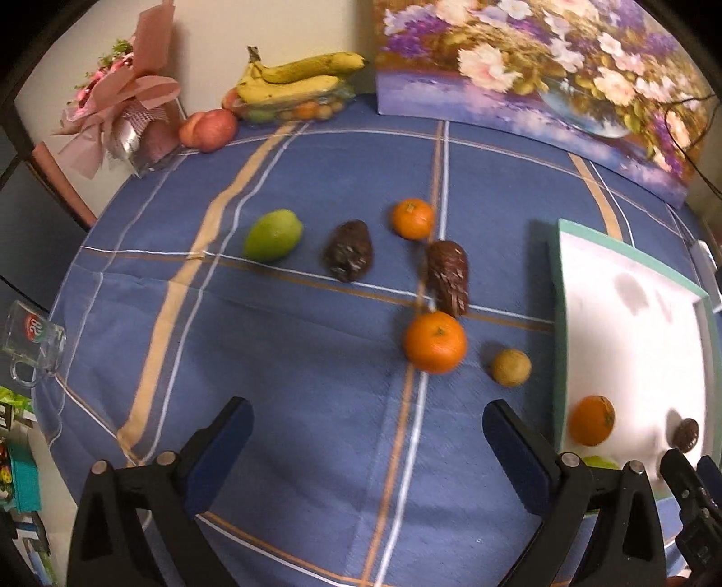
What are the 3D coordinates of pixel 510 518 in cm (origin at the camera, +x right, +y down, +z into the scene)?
(9.7, 13.4, 12.9)

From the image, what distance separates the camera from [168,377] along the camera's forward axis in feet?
0.627

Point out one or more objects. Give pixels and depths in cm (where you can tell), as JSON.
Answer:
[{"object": "dark fruit", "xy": [686, 435]}, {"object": "blue plaid tablecloth", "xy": [280, 361], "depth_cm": 19.0}]

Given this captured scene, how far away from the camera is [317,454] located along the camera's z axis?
0.531 feet

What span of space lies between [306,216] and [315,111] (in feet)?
0.734

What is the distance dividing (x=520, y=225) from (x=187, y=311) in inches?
12.49

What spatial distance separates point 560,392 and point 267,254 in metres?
0.239

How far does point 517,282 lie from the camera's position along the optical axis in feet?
0.650

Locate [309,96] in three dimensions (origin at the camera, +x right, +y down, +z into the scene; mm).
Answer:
(-80, -315, 296)

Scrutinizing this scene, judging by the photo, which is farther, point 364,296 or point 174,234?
point 174,234

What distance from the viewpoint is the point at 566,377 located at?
137 millimetres

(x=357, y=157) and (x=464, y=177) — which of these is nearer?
(x=464, y=177)

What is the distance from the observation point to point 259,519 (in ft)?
0.469

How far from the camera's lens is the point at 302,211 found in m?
0.247

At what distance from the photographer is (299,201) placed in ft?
0.830

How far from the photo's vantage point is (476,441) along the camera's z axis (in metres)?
0.156

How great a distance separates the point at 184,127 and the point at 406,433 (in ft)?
1.821

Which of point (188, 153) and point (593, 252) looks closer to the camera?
point (593, 252)
